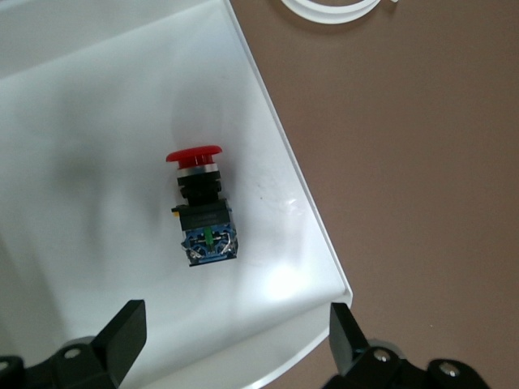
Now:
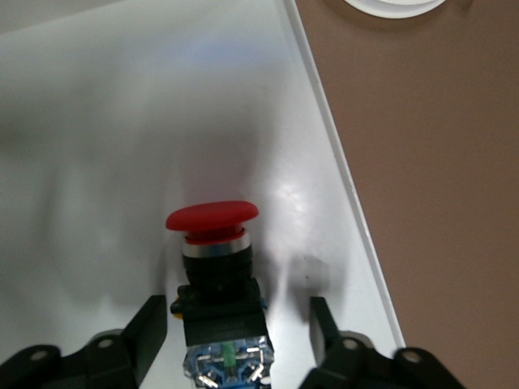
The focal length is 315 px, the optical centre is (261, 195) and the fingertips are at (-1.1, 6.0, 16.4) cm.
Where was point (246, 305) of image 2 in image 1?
[216, 205]
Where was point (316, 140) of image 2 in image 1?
[260, 108]
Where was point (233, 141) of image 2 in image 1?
[207, 112]
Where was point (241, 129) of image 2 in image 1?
[211, 104]
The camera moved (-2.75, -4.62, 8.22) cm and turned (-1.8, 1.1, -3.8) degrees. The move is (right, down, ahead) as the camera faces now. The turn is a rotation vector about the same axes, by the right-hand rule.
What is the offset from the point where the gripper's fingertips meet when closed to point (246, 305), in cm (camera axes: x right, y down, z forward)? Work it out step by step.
In image 1: (216, 205)
Lens distortion: small
Without the rotation = (216, 205) rotated by (1.8, -1.1, 3.8) degrees = (210, 192)
Disparity in y = 192 - 305 = -113 px
Pixels from centre = 192 - 195 = -3 px
Depth = (focal length * move down - pixels from centre * move ahead) / disparity = (315 * (-4.62) - (-3) * 8.22) / (-113) = (-1455.3 - (-24.66)) / (-113) = -1430.64 / (-113) = 12.7 cm
Right of the camera = (x - centre x) * depth / focal length = (246 - 261) * 12.7 / 315 = -0.6 cm
Down from the camera = (y - centre y) * depth / focal length = (305 - 195) * 12.7 / 315 = 4.4 cm
Offset = (right, down, depth) - fingertips = (-0.6, 4.4, 12.7) - (-1.1, 6.0, 16.4) = (0.5, -1.6, -3.7) cm
Between the fingers? no
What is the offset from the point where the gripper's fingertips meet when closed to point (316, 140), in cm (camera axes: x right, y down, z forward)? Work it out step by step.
In image 1: (260, 108)
Lens distortion: small
Without the rotation = (260, 108) rotated by (1.8, -1.1, 3.8) degrees = (260, 97)
Disparity in x = 260 - 316 = -56 px
Pixels from centre = 260 - 261 = -1 px
Depth = (focal length * move right - pixels from centre * move ahead) / disparity = (315 * (-2.75) - (-1) * 8.22) / (-56) = (-866.25 - (-8.22)) / (-56) = -858.03 / (-56) = 15.3 cm
Right of the camera = (x - centre x) * depth / focal length = (316 - 261) * 15.3 / 315 = 2.7 cm
Down from the camera = (y - centre y) * depth / focal length = (140 - 195) * 15.3 / 315 = -2.7 cm
Offset = (right, down, depth) - fingertips = (2.7, -2.7, 15.3) - (-1.1, 6.0, 16.4) = (3.8, -8.7, -1.1) cm
Between the fingers? no
